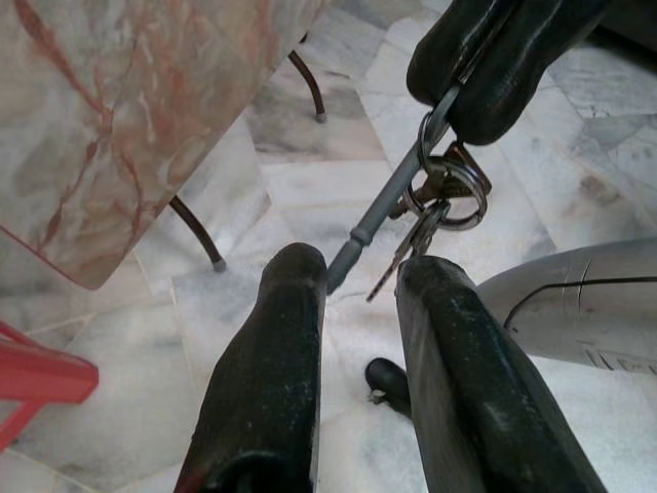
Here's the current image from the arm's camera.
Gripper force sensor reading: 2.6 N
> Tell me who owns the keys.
I can't tell from the photo who owns the keys.
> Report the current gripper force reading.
2.6 N
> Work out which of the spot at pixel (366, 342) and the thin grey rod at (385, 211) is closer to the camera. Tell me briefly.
The thin grey rod at (385, 211) is closer.
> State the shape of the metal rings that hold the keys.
The rings are round.
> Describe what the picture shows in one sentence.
Black gripper fingers are near a grey rod with a bunch of keys on metal rings, above a pale marble-look floor with a patterned tabletop and part of a red plastic item at the left.
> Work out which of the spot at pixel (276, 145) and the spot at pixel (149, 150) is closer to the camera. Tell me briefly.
Should be the spot at pixel (149, 150).
